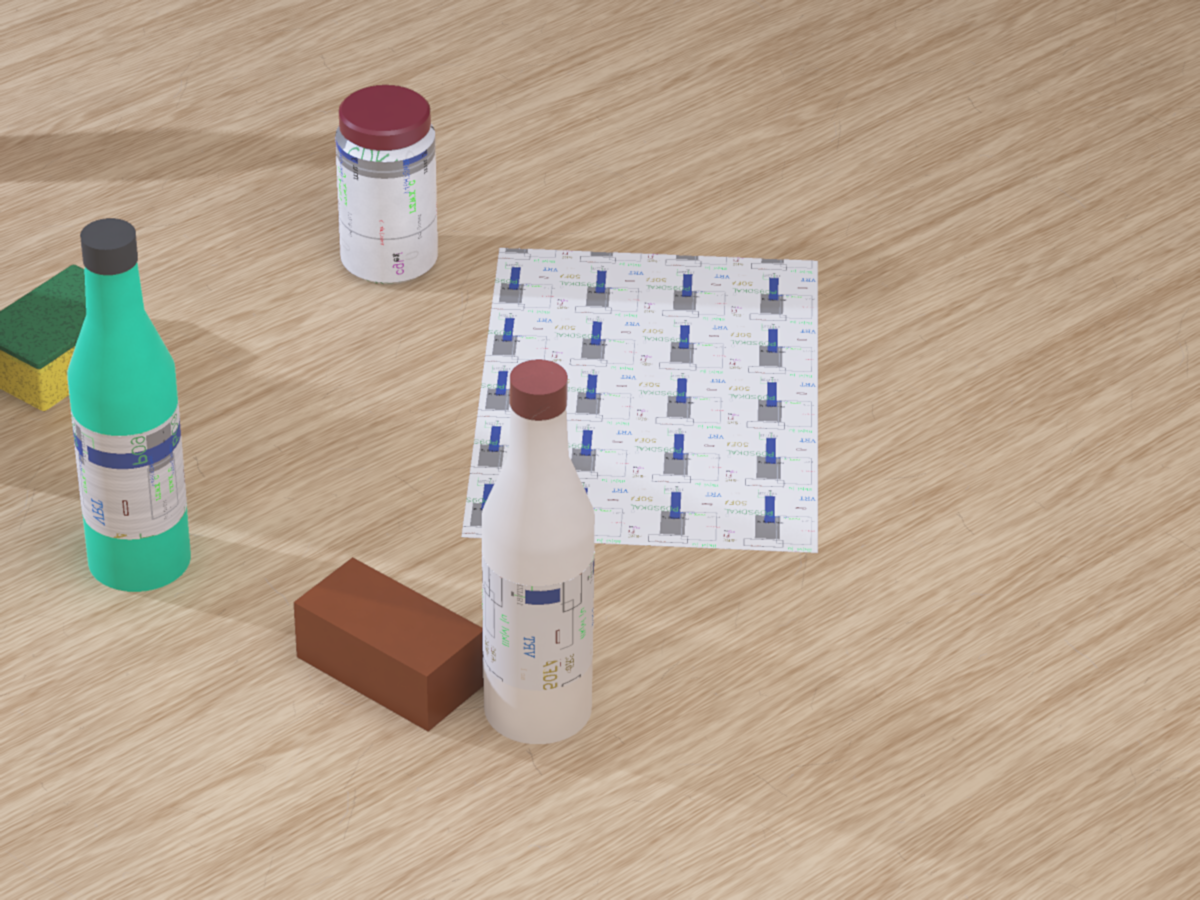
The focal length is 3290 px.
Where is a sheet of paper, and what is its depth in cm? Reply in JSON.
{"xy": [666, 392], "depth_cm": 205.5}
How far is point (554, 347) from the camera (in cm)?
209.0
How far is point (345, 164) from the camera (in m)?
2.089
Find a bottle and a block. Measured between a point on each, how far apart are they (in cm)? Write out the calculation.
Bottle: at (126, 424), depth: about 182.4 cm
Block: at (389, 643), depth: about 180.7 cm
Difference across the image: about 19.0 cm
Depth difference = 182.4 - 180.7 = 1.7 cm
Straight-line distance = sqrt(difference across the image^2 + depth difference^2) = sqrt(19.0^2 + 1.7^2) = 19.1 cm
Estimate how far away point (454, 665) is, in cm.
180.6
